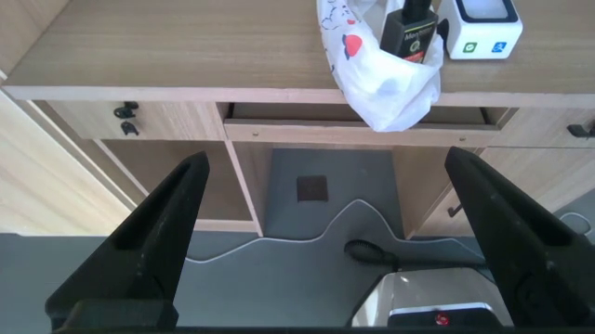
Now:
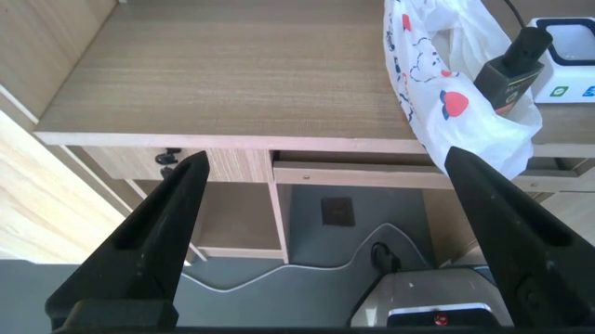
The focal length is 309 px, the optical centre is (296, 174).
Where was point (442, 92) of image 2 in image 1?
[344, 36]
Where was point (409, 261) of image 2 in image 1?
[379, 236]
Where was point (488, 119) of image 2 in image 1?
[376, 54]
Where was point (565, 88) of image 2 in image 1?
[475, 44]
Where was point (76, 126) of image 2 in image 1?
[41, 81]
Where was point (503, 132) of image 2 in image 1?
[390, 65]
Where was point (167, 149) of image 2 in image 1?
[125, 104]
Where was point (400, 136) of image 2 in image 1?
[325, 87]
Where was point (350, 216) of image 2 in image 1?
[323, 193]
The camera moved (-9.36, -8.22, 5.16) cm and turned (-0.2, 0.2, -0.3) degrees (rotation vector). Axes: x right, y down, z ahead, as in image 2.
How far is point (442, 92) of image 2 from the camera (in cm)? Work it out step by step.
Same point in image 1: (344, 36)
Lens distortion: small
Without the rotation = (344, 36) rotated by (0.2, -0.2, 0.3) degrees = (344, 35)
Disparity in x = 344 - 442 = -98 px
Pixels from centre = 344 - 296 = 48 px
Depth = (focal length * move right - pixels from centre * move ahead) / disparity = (309 * (-9.36) - 48 * 5.16) / (-98) = (-2892.24 - 247.68) / (-98) = -3139.92 / (-98) = 32.0 cm
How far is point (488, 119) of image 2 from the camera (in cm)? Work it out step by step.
Same point in image 1: (376, 54)
Lens distortion: small
Without the rotation = (376, 54) rotated by (0.2, -0.2, 0.3) degrees = (376, 53)
Disparity in x = 376 - 488 = -112 px
Pixels from centre = 376 - 296 = 80 px
Depth = (focal length * move right - pixels from centre * move ahead) / disparity = (309 * (-9.36) - 80 * 5.16) / (-112) = (-2892.24 - 412.8) / (-112) = -3305.04 / (-112) = 29.5 cm
